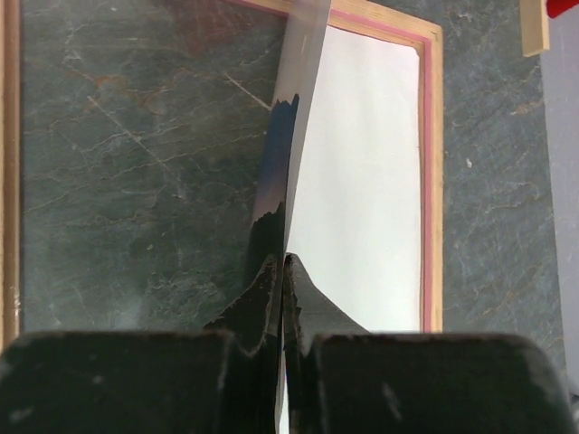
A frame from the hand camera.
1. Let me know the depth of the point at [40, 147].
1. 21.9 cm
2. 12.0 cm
1
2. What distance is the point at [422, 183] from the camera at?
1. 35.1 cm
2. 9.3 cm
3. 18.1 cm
1
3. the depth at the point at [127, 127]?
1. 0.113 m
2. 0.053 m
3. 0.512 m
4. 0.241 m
4
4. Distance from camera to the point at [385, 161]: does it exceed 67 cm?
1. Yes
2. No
2
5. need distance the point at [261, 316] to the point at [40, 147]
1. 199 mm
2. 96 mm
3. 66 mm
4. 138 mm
1
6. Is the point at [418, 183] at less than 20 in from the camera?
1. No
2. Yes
2
